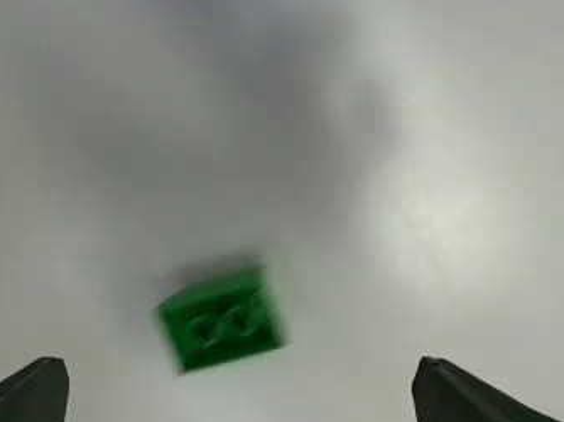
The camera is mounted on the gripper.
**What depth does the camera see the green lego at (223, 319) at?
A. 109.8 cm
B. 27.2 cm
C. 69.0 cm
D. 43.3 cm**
B

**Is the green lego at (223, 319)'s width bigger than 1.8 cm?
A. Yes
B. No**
A

